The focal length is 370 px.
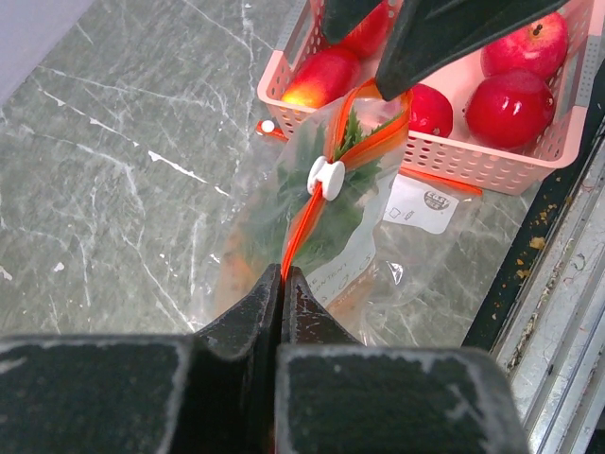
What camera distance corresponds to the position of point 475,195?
387 millimetres

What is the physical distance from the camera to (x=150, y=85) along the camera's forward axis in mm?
515

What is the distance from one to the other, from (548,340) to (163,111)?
20.31 inches

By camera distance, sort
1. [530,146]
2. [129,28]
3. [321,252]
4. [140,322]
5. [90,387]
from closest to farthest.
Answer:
[90,387] → [321,252] → [530,146] → [140,322] → [129,28]

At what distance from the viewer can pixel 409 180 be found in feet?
1.23

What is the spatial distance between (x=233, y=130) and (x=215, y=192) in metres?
0.09

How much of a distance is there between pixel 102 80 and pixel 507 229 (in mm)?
567

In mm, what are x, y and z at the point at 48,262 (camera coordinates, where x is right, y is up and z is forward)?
(-311, -40, 451)

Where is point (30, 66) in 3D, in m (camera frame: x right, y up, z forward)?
(-0.416, 0.250, 0.562)

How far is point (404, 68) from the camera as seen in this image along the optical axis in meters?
0.16

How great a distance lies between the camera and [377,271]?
0.38m

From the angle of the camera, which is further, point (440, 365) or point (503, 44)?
point (503, 44)

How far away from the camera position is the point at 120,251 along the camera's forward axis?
0.44 m

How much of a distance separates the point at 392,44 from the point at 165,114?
1.353ft

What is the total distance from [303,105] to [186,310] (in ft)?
0.83

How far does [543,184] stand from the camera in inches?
15.69

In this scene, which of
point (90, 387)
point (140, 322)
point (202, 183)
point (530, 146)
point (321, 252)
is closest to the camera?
point (90, 387)

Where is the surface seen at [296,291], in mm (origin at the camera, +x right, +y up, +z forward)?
(-2, -19, 111)

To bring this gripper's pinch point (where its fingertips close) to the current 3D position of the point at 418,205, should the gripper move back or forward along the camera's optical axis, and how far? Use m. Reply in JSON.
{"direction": "forward", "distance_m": 0.218}

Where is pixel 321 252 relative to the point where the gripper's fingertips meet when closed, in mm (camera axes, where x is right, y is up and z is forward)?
(8, 9, 13)

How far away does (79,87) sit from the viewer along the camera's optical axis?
53.7 cm

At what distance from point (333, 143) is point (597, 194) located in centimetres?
36.4

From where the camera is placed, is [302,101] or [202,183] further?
[202,183]

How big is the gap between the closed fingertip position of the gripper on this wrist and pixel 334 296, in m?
0.05

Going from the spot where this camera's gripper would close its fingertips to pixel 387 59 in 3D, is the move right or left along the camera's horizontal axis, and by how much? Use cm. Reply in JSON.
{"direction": "right", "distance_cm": 3.5}

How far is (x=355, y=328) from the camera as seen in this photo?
1.196 feet

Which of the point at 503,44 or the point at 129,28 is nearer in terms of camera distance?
the point at 503,44
